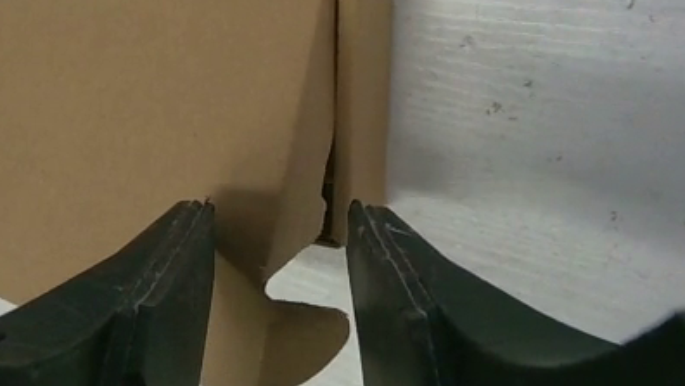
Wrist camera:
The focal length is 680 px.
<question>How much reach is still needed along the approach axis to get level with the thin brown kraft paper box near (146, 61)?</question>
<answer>3.4 cm</answer>
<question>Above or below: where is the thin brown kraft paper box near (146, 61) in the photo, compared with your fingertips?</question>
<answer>above</answer>
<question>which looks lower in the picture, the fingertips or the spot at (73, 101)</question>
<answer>the fingertips</answer>
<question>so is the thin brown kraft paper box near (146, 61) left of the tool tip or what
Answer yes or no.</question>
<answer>yes</answer>
